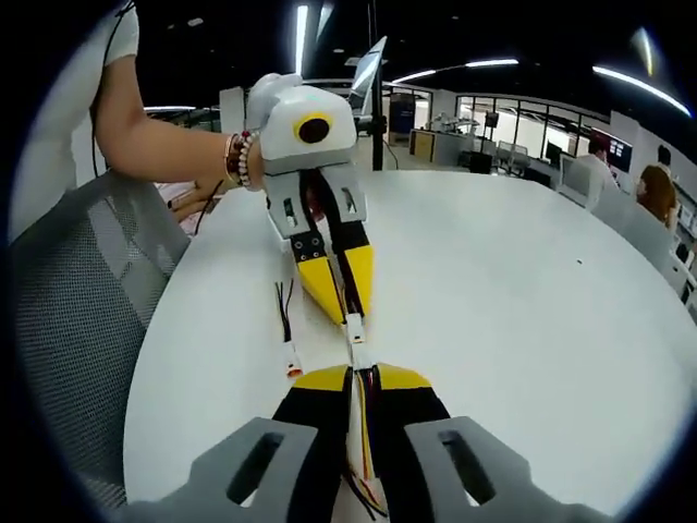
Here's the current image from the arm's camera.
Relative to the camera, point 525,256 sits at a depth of 26 cm.
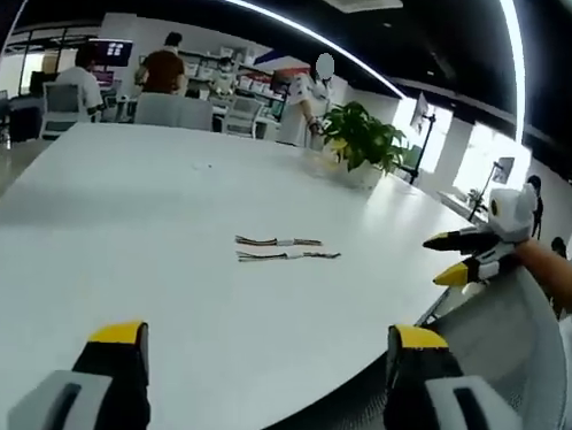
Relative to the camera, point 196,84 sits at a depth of 453 cm.
